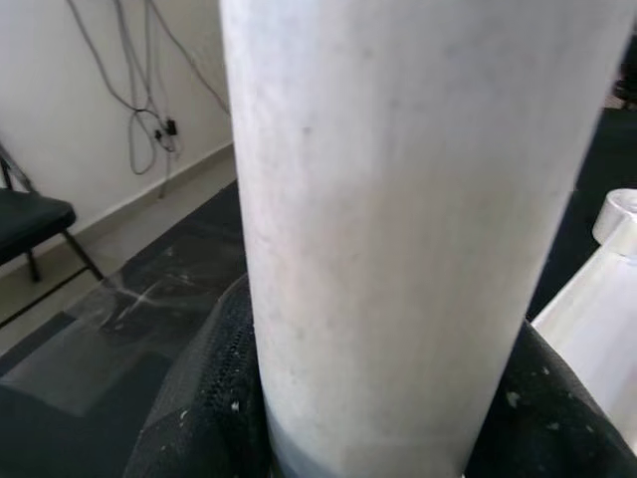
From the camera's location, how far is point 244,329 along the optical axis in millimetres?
67

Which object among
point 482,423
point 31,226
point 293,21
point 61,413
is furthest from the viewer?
point 31,226

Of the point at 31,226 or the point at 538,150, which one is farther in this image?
the point at 31,226

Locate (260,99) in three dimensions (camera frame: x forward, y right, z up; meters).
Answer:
(0.045, -0.007, 0.016)

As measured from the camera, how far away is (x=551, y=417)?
5.8 centimetres

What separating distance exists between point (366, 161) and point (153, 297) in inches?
9.88

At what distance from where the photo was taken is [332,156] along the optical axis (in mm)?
45

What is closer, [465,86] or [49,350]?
[465,86]

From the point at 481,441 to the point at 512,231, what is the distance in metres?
0.04

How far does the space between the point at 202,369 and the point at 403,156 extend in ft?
0.14

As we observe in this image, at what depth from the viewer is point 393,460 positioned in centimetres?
5.7

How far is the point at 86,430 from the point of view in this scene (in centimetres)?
19.3

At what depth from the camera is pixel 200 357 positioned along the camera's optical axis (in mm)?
63

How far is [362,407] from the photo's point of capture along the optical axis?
54 mm

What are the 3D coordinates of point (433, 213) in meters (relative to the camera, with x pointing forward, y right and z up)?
(0.046, 0.013, 0.003)

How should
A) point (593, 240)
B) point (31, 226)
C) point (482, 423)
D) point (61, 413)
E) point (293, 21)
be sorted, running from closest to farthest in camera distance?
point (293, 21), point (482, 423), point (61, 413), point (593, 240), point (31, 226)

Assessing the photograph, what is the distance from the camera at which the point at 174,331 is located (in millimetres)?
241

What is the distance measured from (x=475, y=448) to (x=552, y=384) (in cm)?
1.6

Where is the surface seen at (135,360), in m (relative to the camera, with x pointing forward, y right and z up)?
(0.224, -0.101, -0.067)

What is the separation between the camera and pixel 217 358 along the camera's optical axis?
62mm

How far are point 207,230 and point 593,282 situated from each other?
287 millimetres

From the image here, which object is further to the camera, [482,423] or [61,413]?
[61,413]
